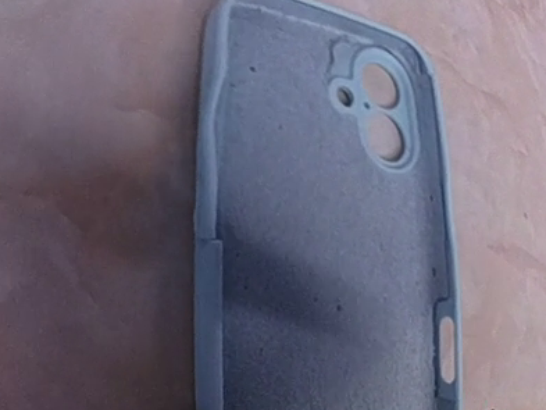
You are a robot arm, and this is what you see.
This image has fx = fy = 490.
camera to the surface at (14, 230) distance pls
Approximately 9.2 centimetres.

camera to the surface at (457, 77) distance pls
Approximately 17.4 centimetres.

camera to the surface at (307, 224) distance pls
Approximately 12.6 centimetres.

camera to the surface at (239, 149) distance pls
Approximately 12.0 centimetres.

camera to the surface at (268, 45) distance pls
Approximately 13.0 centimetres.

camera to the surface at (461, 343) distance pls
Approximately 14.9 centimetres.

